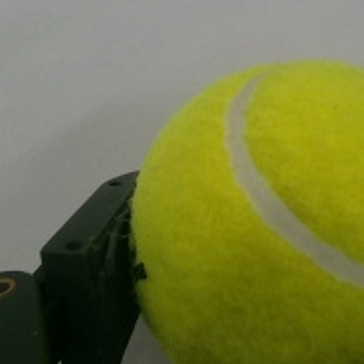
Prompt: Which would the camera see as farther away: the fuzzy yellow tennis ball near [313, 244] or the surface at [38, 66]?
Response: The surface at [38, 66] is the more distant one.

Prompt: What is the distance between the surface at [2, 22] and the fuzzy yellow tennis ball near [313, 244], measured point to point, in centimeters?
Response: Roughly 13 cm in a straight line.

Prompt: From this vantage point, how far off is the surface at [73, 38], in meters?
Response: About 0.14 m.

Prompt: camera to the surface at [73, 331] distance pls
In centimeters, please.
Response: Roughly 7 cm.

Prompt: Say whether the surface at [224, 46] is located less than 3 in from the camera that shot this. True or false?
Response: false

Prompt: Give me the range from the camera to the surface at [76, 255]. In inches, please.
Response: It's about 3 in away.

